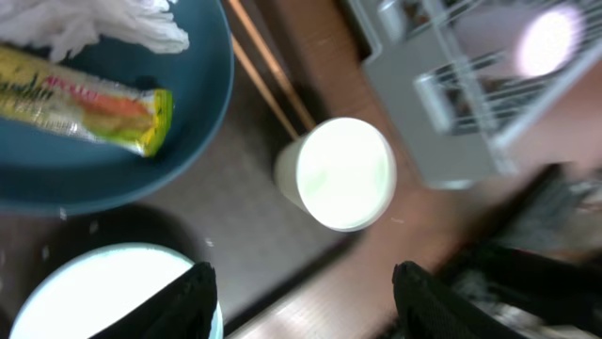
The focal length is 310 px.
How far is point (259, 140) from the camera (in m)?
0.27
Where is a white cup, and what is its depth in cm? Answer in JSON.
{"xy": [335, 172], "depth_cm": 21.0}
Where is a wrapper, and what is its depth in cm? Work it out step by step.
Location: (76, 104)
Edge pixels: (71, 137), (88, 75)
Size in the image = √((88 - 71)² + (137 - 75)²) = 64 px
Actual size ≈ 4.5 cm
Distance from the camera = focal length × actual size / size in the image = 310 × 4.5 / 64 = 21.8 cm
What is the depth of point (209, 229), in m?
0.26
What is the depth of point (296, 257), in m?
0.29
